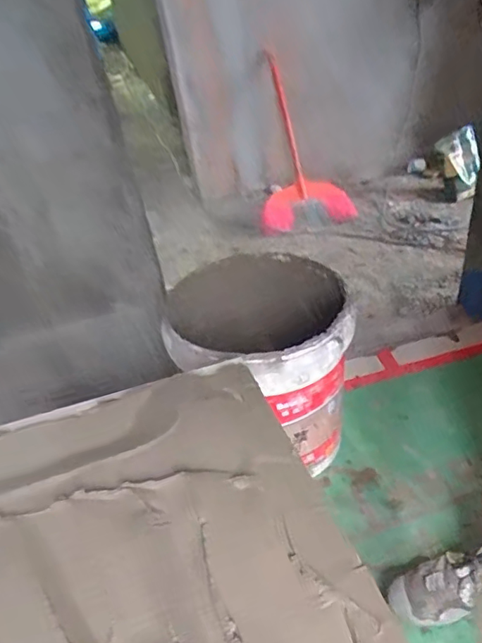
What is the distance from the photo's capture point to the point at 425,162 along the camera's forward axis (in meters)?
2.175

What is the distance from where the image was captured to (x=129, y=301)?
3.526 feet

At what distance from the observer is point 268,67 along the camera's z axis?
188.9cm

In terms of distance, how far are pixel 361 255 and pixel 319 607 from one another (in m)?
1.524

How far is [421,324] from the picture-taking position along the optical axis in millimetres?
1455

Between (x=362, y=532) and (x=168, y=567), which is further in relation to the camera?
(x=362, y=532)

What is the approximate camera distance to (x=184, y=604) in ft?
1.449

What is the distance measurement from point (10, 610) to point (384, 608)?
0.328 metres

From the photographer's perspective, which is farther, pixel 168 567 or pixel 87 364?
pixel 87 364

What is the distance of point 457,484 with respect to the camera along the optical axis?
3.181ft

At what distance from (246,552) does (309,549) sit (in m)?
0.060

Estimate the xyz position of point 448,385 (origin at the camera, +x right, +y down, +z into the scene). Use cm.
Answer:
(49.4, 15.3, 119.9)

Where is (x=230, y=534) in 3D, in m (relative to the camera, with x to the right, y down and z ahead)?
(-0.011, 0.209, 0.498)

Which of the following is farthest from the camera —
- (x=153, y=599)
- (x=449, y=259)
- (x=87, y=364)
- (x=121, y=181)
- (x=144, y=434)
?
(x=449, y=259)

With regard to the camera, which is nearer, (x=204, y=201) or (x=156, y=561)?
(x=156, y=561)

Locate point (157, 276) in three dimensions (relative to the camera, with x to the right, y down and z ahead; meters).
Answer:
(-0.144, -0.070, 1.058)

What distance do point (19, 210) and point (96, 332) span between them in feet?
0.848

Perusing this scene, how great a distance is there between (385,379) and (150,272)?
0.574 metres

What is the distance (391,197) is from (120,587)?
1.862 metres

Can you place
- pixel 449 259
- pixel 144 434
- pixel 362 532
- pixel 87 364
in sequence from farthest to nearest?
pixel 449 259, pixel 87 364, pixel 362 532, pixel 144 434

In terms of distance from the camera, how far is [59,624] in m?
0.449

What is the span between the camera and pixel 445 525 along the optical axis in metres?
0.894

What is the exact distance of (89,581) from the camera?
1.568ft
